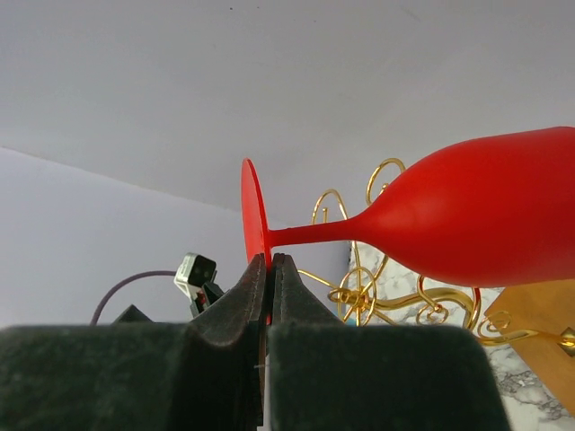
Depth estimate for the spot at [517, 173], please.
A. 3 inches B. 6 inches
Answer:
B. 6 inches
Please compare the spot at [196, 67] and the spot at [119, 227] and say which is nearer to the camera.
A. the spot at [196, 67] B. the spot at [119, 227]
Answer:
A. the spot at [196, 67]
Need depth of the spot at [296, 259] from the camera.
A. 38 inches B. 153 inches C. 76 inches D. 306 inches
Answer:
A. 38 inches
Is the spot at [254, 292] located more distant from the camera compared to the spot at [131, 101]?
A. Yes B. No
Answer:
B. No
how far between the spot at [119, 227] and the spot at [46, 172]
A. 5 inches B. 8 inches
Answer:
B. 8 inches
